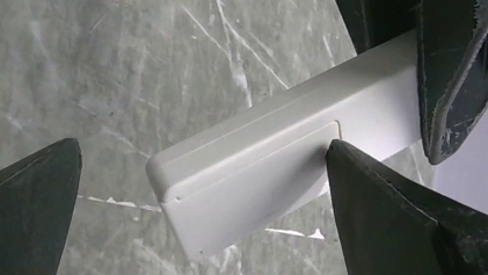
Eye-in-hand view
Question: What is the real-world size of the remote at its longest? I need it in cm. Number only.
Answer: 9.3

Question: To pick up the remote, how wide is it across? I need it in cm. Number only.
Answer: 3.8

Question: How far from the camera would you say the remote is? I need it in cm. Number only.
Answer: 14.1

